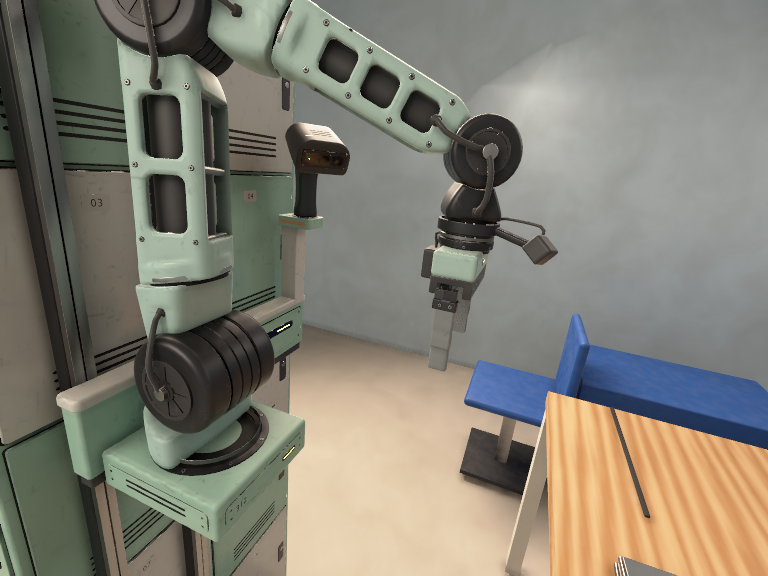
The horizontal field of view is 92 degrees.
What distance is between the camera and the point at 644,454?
1.03 m

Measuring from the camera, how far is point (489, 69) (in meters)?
2.38

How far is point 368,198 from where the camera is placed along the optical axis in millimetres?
2908

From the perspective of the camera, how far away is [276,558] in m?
1.07

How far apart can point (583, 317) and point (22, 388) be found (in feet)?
9.07

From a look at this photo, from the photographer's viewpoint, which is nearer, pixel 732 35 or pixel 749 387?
pixel 749 387

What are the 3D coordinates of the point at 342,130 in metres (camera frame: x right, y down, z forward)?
(-0.317, -1.203, 2.848)

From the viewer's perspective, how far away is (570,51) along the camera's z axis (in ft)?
7.23

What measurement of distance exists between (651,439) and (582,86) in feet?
6.69

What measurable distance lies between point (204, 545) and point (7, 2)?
32.76 inches

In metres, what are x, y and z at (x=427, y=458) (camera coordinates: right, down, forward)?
(0.230, 0.900, 1.969)

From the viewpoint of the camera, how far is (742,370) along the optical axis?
2283 millimetres

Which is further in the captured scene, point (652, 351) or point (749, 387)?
point (652, 351)

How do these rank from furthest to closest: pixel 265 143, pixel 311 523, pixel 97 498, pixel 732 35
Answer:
pixel 732 35 > pixel 311 523 > pixel 265 143 > pixel 97 498

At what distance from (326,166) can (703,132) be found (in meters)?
2.45

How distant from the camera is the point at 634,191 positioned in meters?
2.26

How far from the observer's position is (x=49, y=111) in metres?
0.36

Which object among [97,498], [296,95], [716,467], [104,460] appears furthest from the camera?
[296,95]

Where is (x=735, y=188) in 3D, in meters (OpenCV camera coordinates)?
(1.963, -0.556, 2.083)

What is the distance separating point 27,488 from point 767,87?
3.11 metres

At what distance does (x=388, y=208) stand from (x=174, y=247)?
8.387ft

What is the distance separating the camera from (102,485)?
49.1 cm

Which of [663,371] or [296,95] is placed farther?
[296,95]
